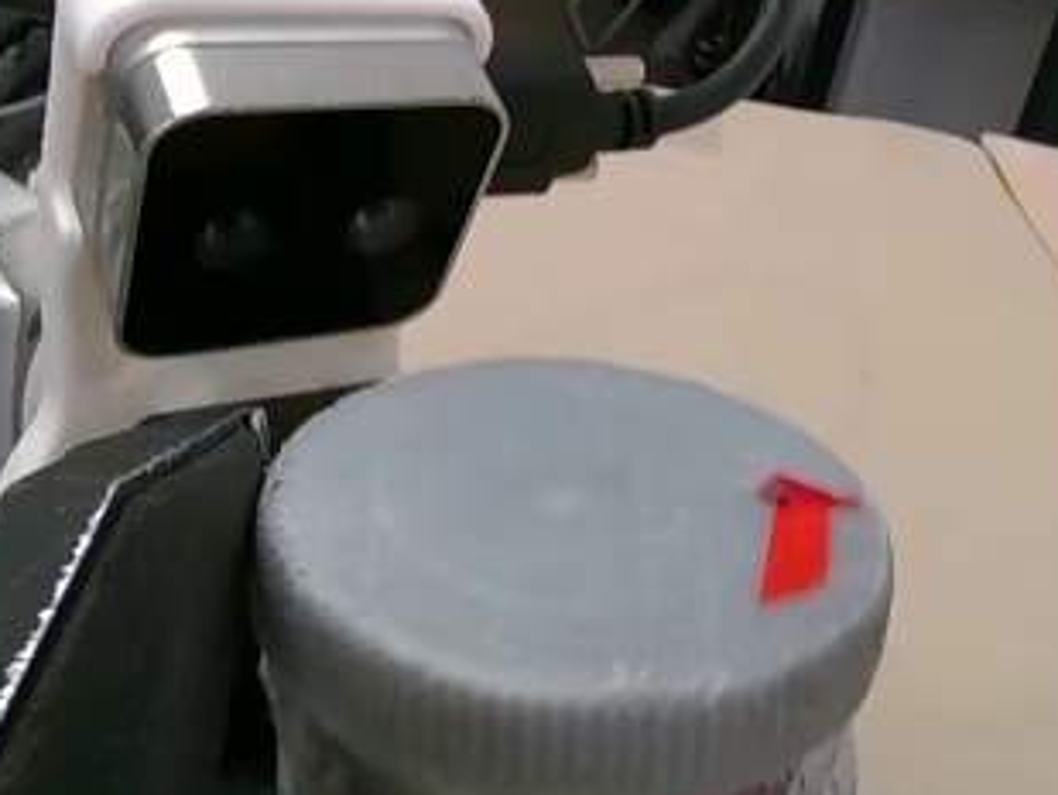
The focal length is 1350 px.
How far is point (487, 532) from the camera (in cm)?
9.1
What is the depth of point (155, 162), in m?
0.137
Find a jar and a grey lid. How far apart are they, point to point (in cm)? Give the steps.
Jar: at (563, 717), depth ≈ 8.0 cm
Grey lid: at (511, 556), depth ≈ 8.9 cm
Offset in the image plane ≈ 0.9 cm
Depth offset = 8.9 − 8.0 = 0.9 cm
Total distance = √(offset in the image plane² + depth offset²) = √(0.9² + 0.9²) = 1.3 cm
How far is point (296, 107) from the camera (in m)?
0.139
